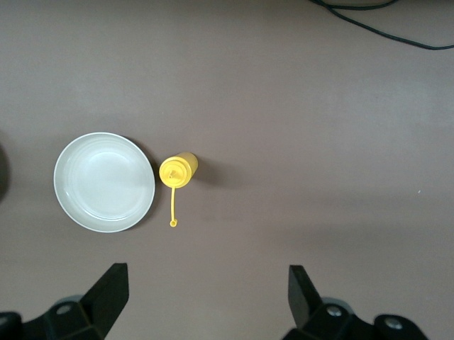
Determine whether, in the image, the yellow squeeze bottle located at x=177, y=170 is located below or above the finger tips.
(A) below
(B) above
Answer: (B) above
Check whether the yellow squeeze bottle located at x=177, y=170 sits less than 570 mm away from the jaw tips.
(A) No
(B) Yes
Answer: (B) Yes
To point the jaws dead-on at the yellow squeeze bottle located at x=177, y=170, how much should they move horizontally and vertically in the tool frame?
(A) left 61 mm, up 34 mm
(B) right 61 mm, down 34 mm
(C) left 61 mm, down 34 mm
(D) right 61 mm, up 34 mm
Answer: (A) left 61 mm, up 34 mm
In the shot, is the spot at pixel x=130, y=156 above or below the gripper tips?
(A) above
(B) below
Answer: (A) above
